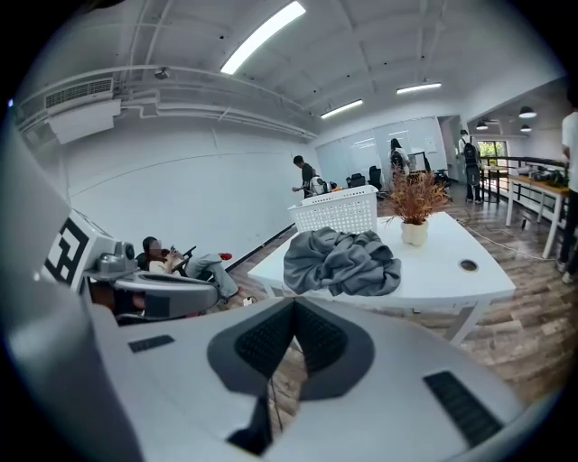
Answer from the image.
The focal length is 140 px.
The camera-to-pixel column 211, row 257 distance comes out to 1.51 m.
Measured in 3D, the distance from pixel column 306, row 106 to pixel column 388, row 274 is 4.60 m.
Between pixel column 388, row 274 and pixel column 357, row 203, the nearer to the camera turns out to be pixel column 388, row 274.
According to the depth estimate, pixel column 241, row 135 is 2.73 m from the camera.
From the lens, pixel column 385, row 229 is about 0.57 m away.
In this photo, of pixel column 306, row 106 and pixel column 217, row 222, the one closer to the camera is pixel column 217, row 222.
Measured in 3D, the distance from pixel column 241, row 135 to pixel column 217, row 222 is 2.13 m.
